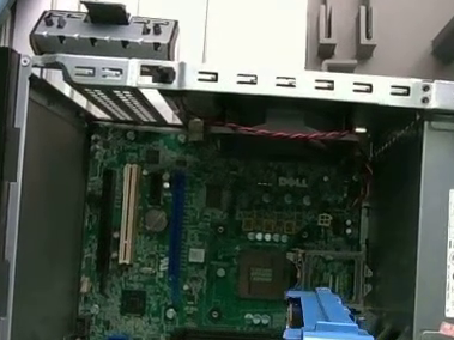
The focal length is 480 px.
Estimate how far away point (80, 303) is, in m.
0.410
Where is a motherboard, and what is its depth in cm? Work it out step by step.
Position in the image: (201, 231)
Endpoints: (81, 260), (365, 279)
Size in pixels = √((365 - 81)² + (279 - 260)²) = 285 px
Physical size ≈ 24.6 cm
Distance = focal length · physical size / size in pixels = 480 · 24.6 / 285 = 41.4 cm
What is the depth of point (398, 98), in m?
0.272
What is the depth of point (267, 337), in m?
0.414
